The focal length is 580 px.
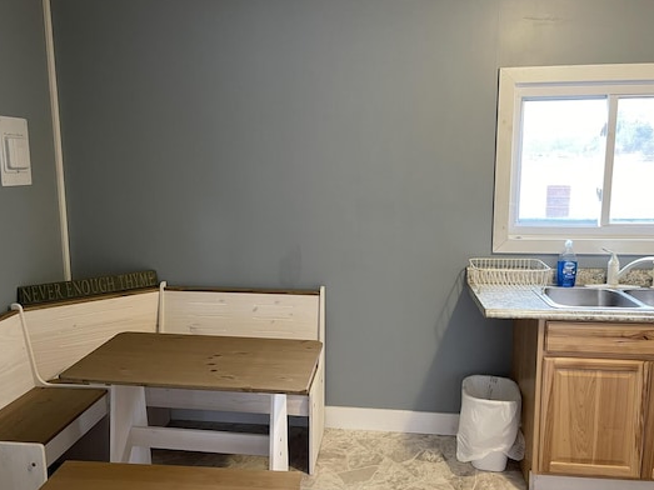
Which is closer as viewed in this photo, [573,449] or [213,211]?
[573,449]

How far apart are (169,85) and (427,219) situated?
1.64 m

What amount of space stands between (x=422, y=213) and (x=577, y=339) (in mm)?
1028

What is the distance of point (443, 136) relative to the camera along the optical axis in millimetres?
3159

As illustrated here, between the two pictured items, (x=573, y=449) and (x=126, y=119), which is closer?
(x=573, y=449)

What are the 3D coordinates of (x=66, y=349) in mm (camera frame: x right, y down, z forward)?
(-1400, 562, 3048)

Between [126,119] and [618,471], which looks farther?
[126,119]

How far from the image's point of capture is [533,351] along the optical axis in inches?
107

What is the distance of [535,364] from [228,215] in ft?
5.93

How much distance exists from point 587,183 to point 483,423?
1407 millimetres

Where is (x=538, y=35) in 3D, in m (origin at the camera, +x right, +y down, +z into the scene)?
(1.09, -1.08, 3.04)

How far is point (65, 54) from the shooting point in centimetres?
327

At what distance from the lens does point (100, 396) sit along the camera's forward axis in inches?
110

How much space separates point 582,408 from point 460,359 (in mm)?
755

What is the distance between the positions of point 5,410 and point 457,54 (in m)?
2.86

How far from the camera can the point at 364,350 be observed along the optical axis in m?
3.35

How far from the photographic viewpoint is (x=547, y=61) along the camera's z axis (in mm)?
3050

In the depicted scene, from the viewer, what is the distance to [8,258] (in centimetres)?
289

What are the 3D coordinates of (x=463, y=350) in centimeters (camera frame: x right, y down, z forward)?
(77, 60, 329)

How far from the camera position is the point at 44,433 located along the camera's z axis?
2.41 m

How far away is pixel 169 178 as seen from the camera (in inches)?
131
